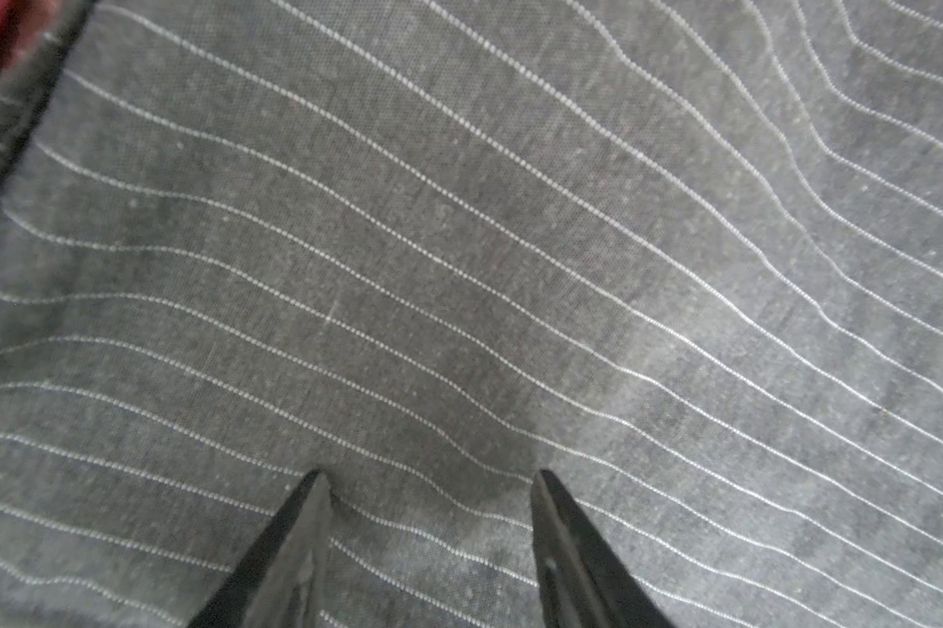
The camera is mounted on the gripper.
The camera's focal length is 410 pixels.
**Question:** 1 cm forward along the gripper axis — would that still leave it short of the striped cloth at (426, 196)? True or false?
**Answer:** true

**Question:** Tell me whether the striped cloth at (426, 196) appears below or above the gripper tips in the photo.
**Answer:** above

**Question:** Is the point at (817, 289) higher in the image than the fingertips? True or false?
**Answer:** true

